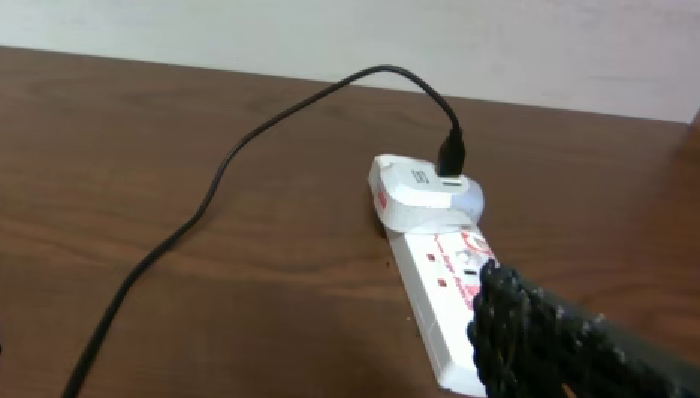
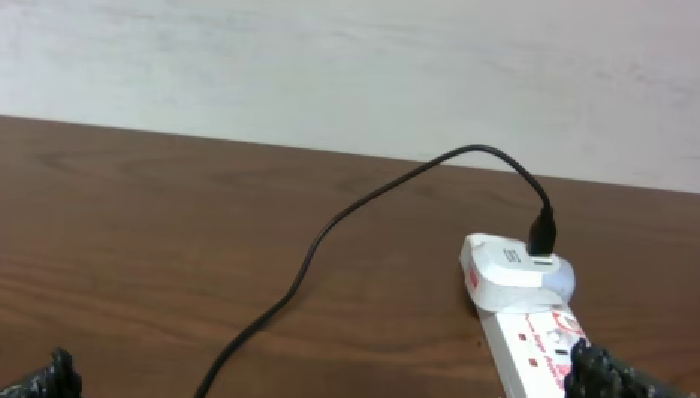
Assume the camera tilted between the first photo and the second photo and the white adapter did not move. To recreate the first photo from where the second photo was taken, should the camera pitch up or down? down
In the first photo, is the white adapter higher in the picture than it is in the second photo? yes
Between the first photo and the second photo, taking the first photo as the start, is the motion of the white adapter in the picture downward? yes
